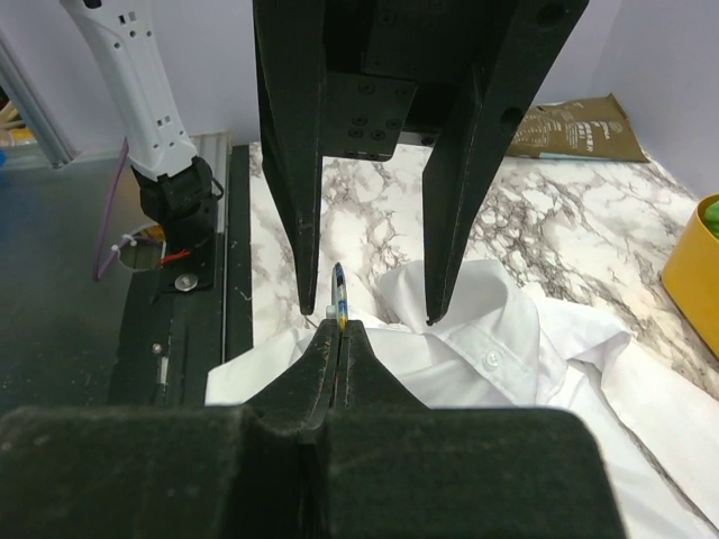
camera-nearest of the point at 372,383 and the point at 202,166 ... The point at 372,383
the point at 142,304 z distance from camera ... 22.5 inches
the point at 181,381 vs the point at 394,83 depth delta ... 13.1 inches
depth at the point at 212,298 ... 22.8 inches
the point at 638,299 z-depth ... 22.3 inches
